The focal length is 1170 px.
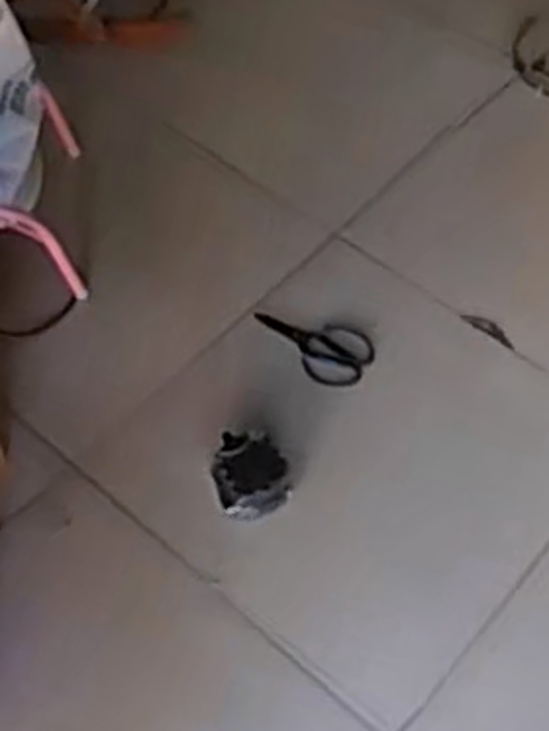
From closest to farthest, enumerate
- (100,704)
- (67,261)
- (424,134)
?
1. (100,704)
2. (67,261)
3. (424,134)

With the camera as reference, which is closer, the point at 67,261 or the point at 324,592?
the point at 324,592

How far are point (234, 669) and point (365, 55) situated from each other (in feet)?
4.123

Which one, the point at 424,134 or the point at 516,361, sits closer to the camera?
the point at 516,361

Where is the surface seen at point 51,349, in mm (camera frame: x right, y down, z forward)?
(-349, -27, 1863)

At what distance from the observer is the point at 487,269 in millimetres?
1956

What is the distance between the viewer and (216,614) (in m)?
1.607

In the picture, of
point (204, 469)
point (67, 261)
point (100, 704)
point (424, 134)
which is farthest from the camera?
point (424, 134)

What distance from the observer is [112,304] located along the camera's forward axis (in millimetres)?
1900

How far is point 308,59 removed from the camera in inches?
89.38

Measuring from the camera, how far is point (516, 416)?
174.2cm

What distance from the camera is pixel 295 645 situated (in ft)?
5.199

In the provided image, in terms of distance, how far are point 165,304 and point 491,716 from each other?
0.784 metres

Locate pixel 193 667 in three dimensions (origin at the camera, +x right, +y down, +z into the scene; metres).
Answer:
(-0.103, 0.383, 1.571)

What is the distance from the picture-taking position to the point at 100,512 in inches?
66.30

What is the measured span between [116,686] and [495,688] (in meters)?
0.480

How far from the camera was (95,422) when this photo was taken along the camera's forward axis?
1.782 metres

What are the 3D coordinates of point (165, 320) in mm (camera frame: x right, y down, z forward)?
(-173, -74, 1874)

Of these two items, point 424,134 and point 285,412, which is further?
point 424,134

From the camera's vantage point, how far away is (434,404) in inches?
69.90

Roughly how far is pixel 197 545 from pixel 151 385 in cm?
27.5

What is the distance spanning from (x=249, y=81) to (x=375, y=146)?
10.96 inches

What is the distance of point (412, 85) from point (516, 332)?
65.5cm
